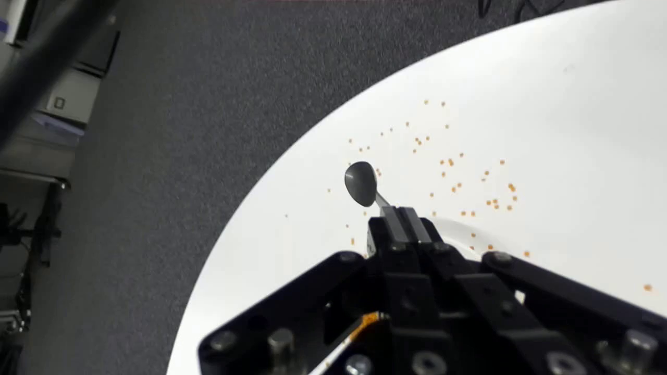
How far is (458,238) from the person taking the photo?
1.238ft

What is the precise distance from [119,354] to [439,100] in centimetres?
267.8

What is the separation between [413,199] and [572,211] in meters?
0.155

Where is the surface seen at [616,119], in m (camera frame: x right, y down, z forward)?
(0.253, -0.059, 0.313)

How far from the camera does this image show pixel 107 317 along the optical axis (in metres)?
2.505

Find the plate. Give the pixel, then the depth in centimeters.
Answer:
(458,229), 37.8 centimeters

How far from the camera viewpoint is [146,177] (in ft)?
8.310

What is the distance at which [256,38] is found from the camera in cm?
202.1

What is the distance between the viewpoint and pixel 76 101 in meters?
3.415

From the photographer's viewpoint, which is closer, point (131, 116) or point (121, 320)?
point (121, 320)

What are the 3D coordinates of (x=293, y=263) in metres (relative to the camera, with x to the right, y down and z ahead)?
(-0.051, 0.111, 0.516)

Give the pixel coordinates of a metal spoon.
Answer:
[360,183]

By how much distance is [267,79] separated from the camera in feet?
6.190

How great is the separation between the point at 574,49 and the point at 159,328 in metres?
2.327

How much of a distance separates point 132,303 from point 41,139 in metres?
2.192

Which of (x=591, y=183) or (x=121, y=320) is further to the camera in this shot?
(x=121, y=320)

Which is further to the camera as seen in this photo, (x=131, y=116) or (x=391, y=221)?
(x=131, y=116)

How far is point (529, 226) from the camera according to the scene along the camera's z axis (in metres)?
0.338

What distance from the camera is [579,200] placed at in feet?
1.043
